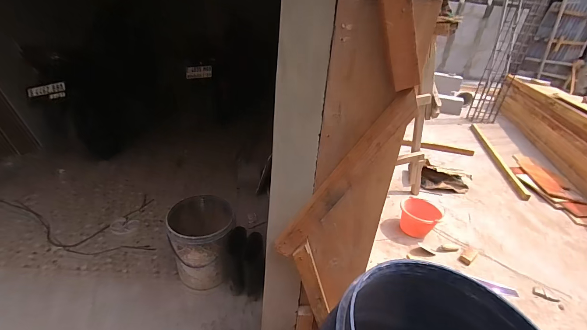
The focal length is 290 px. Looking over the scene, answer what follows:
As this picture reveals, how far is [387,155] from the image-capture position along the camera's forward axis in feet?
2.406

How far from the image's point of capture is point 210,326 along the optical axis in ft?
4.544

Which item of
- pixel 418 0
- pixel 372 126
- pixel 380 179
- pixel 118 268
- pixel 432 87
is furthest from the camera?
pixel 432 87

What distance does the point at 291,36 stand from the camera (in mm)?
624

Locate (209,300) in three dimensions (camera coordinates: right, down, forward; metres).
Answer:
(-0.423, 0.687, 1.469)

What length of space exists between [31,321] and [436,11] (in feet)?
6.453

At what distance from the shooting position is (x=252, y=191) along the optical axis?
2.190 meters

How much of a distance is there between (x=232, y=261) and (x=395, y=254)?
0.925 meters

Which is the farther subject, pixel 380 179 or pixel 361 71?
pixel 380 179

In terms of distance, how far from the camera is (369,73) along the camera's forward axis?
0.658 metres

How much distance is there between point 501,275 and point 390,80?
1.531 meters

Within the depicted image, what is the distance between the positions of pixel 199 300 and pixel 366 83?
1.351m

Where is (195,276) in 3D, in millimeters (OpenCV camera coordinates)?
(-478, 546, 1421)

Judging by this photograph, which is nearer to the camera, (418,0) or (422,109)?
(418,0)

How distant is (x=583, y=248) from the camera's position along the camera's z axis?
6.296 feet

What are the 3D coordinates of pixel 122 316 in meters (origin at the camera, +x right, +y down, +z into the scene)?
(-0.805, 0.716, 1.371)

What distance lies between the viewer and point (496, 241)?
6.152ft

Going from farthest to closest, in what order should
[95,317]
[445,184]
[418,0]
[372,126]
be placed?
[445,184] → [95,317] → [372,126] → [418,0]

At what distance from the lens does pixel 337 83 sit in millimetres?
673

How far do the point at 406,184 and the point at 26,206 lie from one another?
2803mm

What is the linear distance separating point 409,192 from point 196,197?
1.609m

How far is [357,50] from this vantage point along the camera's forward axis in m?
0.637

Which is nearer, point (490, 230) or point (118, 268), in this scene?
point (118, 268)
